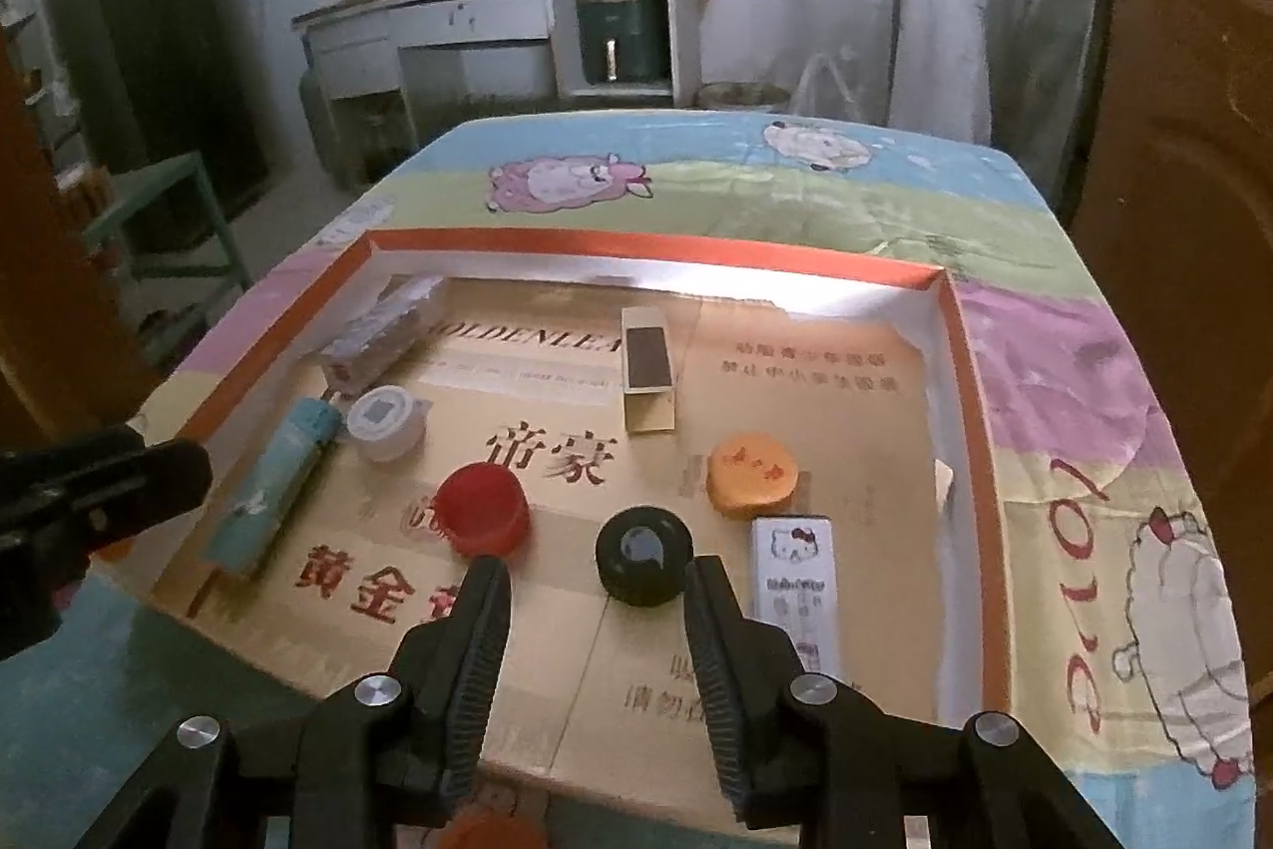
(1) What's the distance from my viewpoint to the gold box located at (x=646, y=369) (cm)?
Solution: 21.9 cm
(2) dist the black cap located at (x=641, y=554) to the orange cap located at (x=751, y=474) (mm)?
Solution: 44 mm
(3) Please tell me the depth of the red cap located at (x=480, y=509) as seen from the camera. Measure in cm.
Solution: 19.4 cm
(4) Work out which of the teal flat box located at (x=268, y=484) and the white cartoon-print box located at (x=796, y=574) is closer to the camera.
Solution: the white cartoon-print box
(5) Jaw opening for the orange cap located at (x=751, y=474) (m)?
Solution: 0.030 m
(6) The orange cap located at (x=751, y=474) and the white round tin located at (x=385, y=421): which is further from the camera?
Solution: the white round tin
